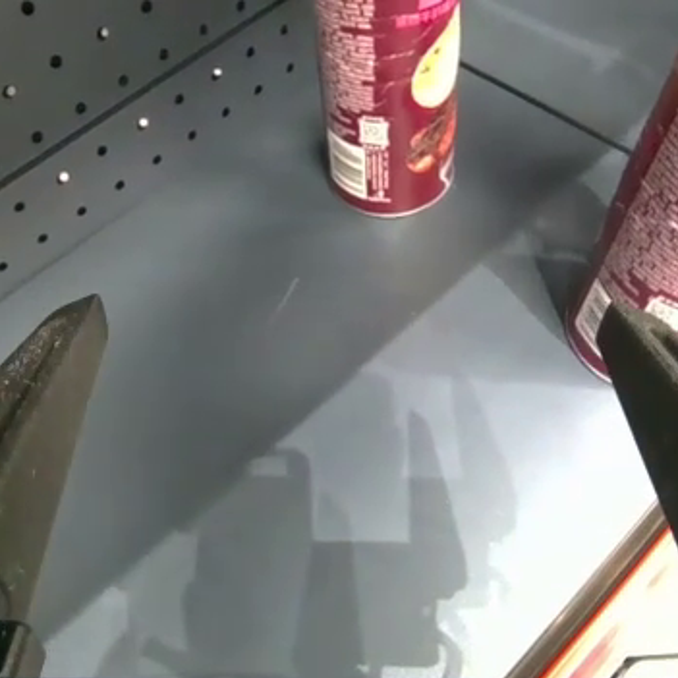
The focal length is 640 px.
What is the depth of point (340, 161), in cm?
30.5
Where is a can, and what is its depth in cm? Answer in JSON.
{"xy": [391, 39], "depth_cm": 24.2}
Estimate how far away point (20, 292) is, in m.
0.324
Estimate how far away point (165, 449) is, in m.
0.273
